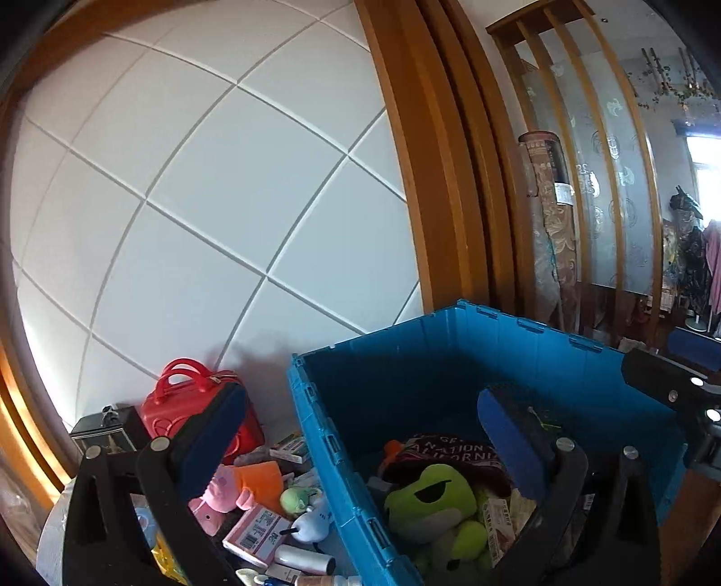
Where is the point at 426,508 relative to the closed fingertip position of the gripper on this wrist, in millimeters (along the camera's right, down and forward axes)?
(80, 206, 125)

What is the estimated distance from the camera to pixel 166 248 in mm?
591

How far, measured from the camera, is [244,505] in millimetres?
391

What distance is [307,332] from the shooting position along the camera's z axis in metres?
0.78

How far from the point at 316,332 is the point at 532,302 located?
0.82 metres

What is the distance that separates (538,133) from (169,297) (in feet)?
4.79

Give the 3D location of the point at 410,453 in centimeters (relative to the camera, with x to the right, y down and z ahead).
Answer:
(7.8, 22.8, 37.8)

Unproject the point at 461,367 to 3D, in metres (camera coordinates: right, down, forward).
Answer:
(0.244, 0.150, 0.621)

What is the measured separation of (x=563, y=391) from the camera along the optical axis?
1.150 feet

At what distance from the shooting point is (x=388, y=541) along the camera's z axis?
0.14 meters

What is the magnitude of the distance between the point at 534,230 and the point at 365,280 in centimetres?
71.0

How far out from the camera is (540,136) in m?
0.82

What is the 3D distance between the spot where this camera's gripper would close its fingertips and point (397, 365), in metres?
0.47

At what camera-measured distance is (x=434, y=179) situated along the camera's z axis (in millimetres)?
719

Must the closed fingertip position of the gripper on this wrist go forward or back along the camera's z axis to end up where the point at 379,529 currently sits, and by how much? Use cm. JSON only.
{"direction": "forward", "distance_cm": 2.3}

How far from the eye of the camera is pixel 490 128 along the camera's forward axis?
0.72m

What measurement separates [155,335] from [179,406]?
23.2cm

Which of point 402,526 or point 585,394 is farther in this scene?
point 585,394

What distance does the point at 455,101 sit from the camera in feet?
2.24

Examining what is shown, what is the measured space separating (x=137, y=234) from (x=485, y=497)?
923 mm

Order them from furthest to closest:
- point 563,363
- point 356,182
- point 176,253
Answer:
point 356,182
point 176,253
point 563,363

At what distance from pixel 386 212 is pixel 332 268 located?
0.24m

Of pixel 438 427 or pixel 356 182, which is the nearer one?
pixel 438 427

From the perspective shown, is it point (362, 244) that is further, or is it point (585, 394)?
point (362, 244)

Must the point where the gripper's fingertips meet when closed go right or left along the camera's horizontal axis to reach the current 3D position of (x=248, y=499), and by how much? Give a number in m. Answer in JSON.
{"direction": "left", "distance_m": 0.211}

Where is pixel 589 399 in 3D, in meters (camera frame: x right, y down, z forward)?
(0.358, 0.147, 0.300)

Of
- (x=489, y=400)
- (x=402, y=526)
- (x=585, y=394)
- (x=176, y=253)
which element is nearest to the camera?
(x=489, y=400)
